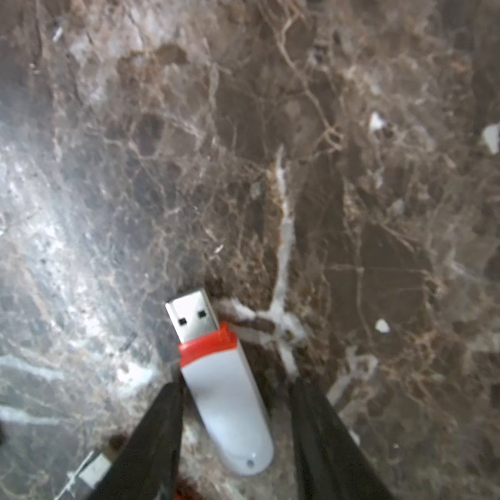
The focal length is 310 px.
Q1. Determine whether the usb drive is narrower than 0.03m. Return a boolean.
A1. True

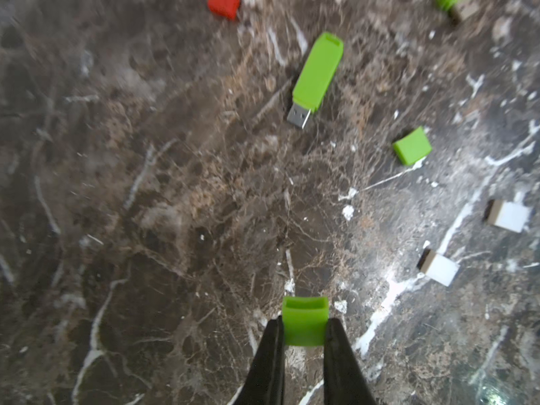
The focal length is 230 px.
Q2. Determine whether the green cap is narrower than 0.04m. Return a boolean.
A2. True

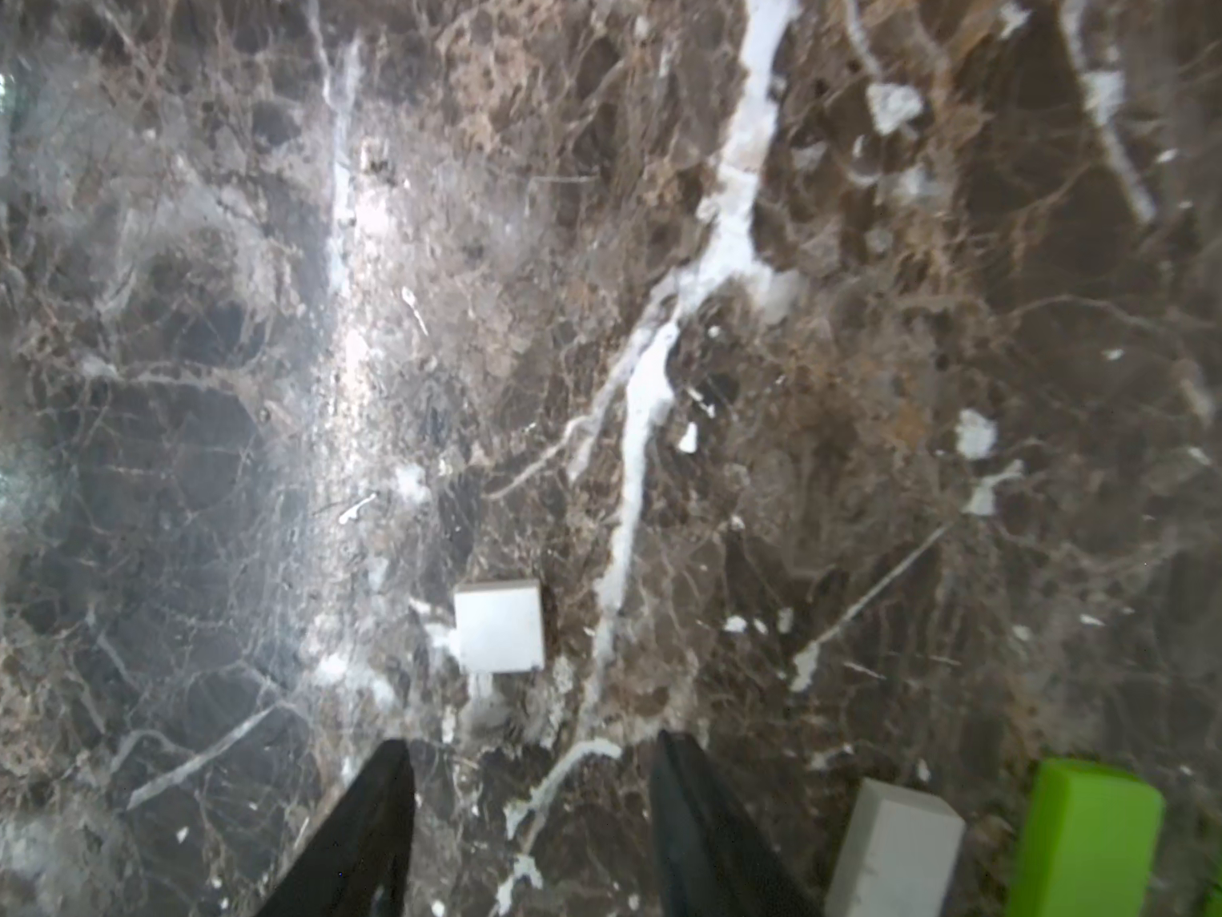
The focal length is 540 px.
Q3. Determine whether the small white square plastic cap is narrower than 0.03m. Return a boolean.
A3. True

